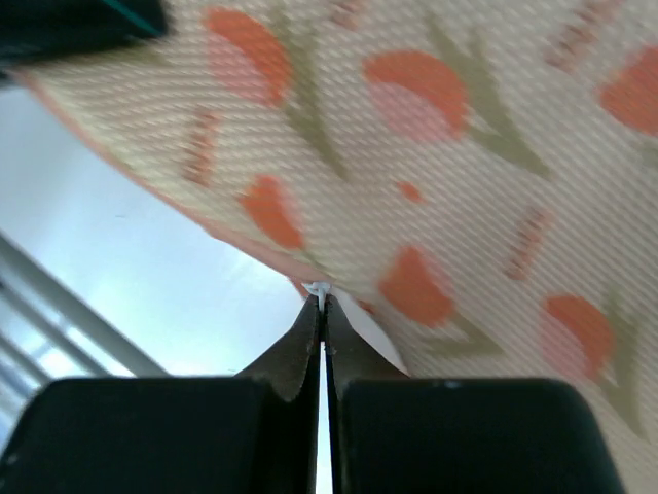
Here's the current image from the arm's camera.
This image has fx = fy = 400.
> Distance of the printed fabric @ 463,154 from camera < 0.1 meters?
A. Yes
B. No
B
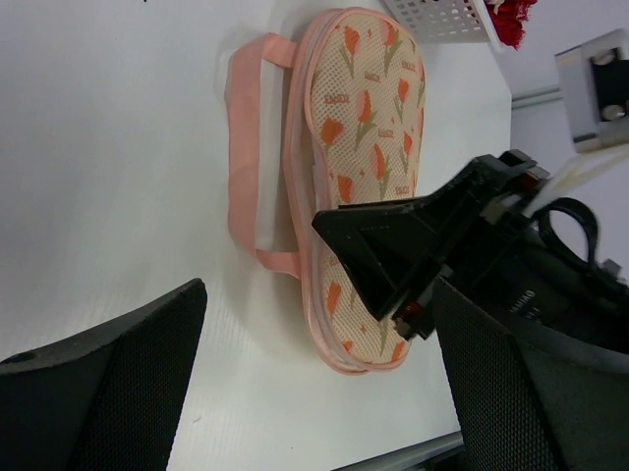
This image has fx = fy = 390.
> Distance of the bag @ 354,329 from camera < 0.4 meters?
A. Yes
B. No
A
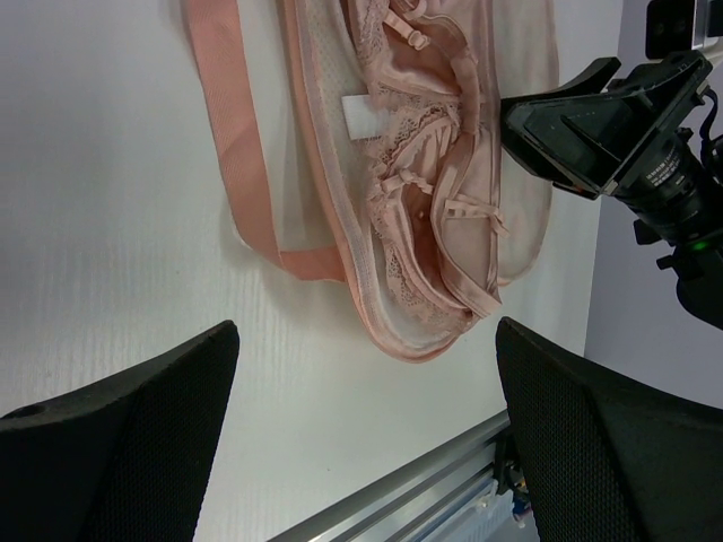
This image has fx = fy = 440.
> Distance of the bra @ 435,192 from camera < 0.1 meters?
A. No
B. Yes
A
